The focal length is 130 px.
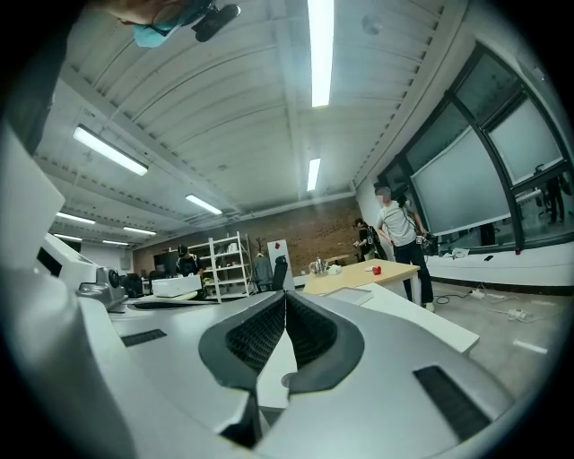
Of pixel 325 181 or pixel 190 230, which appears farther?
pixel 190 230

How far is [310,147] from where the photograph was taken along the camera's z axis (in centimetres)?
230.0

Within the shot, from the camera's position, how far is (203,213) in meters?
3.870

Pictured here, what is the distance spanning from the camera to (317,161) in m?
2.198

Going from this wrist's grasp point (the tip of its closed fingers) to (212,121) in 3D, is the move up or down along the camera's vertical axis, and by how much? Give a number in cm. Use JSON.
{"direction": "up", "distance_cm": 141.5}

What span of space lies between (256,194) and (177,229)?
13.115ft

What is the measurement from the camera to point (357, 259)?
3821mm

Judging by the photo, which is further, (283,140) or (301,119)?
(283,140)

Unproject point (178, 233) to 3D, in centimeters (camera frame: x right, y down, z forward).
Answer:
(-455.3, 32.1, 477.8)

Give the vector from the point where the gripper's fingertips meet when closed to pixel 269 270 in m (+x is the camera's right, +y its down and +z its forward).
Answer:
(-0.471, 1.166, 3.488)

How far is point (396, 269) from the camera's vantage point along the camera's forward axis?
0.975m

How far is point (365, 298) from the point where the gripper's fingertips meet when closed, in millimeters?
742

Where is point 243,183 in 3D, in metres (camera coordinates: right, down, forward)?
(-1.027, -1.008, 3.047)

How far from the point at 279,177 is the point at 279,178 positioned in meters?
0.071

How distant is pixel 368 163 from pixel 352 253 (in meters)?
2.616

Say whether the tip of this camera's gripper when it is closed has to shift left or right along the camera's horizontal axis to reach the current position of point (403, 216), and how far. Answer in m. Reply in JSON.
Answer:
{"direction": "right", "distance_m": 1.484}

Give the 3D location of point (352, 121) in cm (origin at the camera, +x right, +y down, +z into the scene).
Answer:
(105.9, -170.2, 175.9)

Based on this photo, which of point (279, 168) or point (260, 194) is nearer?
point (279, 168)

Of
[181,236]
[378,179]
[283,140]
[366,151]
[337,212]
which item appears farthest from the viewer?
[181,236]

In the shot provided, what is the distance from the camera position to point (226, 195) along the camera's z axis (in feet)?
10.933

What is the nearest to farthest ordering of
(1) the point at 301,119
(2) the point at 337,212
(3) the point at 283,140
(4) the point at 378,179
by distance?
1. (1) the point at 301,119
2. (3) the point at 283,140
3. (4) the point at 378,179
4. (2) the point at 337,212

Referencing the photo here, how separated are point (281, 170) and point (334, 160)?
121.9 centimetres

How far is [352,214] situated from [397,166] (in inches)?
80.37

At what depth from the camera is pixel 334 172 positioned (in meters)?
3.320

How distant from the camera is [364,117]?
1678 millimetres

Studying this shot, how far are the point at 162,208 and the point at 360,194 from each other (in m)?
5.934

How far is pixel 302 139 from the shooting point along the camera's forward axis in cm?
207.0
